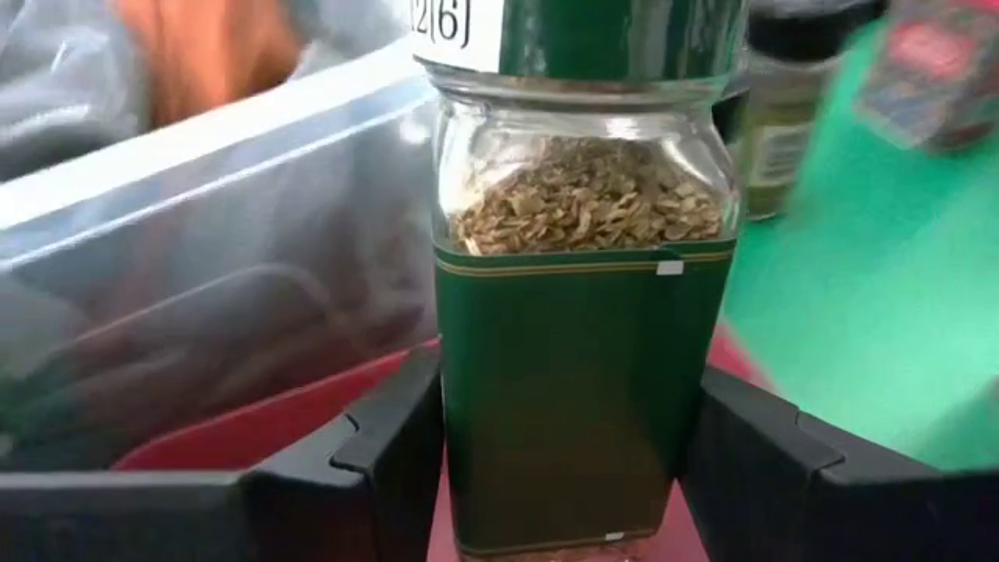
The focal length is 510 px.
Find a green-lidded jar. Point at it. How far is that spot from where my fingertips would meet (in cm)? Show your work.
Where the fingertips would meet: at (551, 374), depth ≈ 11.0 cm
Green-lidded jar: at (587, 209), depth ≈ 6.3 cm
Forward = object depth − fingertip depth = 6.3 − 11.0 = -4.7 cm
Right of the fingertips ≈ 0.0 cm
Down from the fingertips ≈ -2.8 cm
Total distance = √(forward² + right² + down²) = √((-4.7)² + 0.0² + (-2.8)²) = 5.5 cm
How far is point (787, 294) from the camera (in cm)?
24.1
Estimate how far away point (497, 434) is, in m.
0.078
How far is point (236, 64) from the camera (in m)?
0.149
